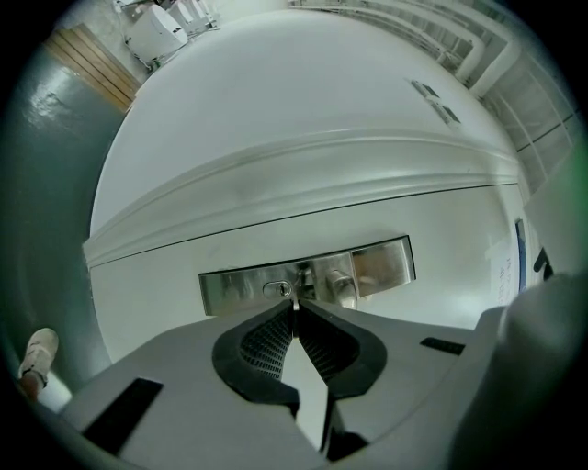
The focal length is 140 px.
If I'm looking through this camera, how far away is the point at x=209, y=181? Reply in plain English. Answer: 18 centimetres from the camera.
If I'm looking through this camera, how far away is the point at x=234, y=219? Reply in plain English. Answer: 19 centimetres from the camera.
If I'm looking through this camera, how far away is the point at x=254, y=293? Reply in plain English. Answer: 17 centimetres from the camera.
